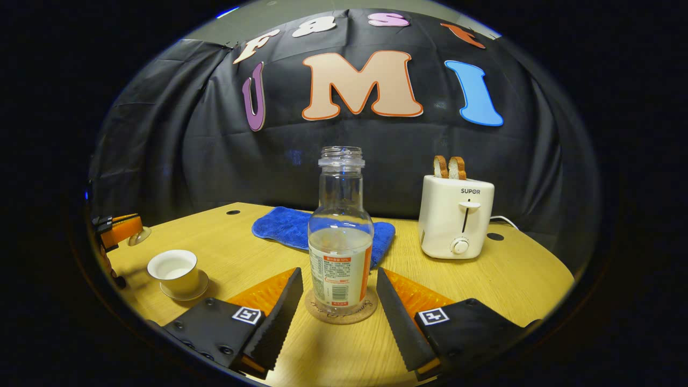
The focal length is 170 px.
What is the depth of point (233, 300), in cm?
7.4
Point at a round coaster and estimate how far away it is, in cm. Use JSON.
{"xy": [364, 310], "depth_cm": 16.7}
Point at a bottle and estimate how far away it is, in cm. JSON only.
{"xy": [340, 222], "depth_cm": 13.5}
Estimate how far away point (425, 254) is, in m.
0.311
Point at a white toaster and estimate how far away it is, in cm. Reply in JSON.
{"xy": [457, 199], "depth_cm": 24.2}
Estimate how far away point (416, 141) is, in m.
0.440
